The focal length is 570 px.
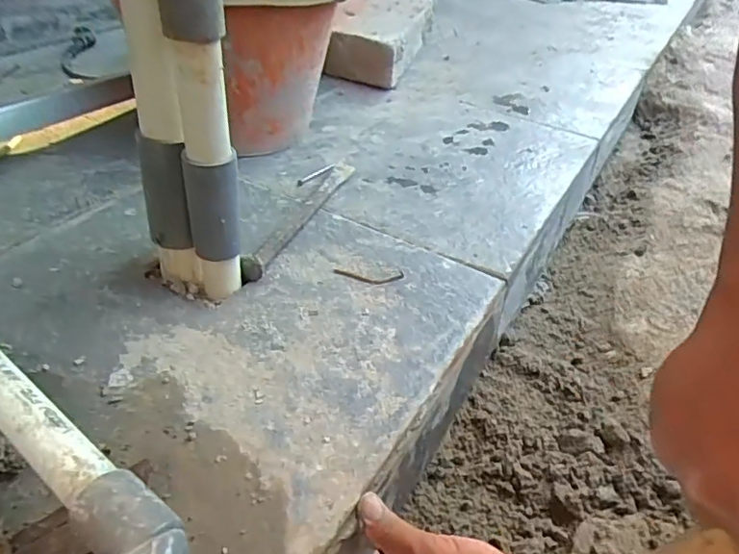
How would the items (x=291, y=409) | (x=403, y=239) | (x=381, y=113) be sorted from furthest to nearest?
(x=381, y=113)
(x=403, y=239)
(x=291, y=409)

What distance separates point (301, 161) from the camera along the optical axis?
71.6 centimetres

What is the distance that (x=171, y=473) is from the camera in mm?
358

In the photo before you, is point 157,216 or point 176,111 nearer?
point 176,111

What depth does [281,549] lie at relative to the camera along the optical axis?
12.79 inches

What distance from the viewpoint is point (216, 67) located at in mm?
386

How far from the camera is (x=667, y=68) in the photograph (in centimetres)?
130.8

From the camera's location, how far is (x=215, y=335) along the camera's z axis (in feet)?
1.497

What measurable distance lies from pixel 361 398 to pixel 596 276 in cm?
43.7

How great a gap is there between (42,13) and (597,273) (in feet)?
3.450

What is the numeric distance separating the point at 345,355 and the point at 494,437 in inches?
6.83

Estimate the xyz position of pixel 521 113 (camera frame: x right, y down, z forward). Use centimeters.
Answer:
(23.9, -25.9, 89.3)

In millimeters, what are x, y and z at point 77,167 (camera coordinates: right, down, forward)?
(-343, -128, 666)

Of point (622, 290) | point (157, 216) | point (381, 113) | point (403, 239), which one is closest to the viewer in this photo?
point (157, 216)

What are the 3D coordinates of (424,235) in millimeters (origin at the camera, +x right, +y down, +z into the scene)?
(58, -44, 594)

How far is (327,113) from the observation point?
854mm

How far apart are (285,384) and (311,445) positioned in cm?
5.8

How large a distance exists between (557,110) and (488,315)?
0.539 m

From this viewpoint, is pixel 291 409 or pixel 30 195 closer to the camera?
pixel 291 409

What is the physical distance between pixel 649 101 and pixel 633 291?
0.684 metres

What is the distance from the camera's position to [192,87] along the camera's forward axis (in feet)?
1.261

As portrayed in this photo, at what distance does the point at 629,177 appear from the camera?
97.2 centimetres

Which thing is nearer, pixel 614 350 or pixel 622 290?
pixel 614 350
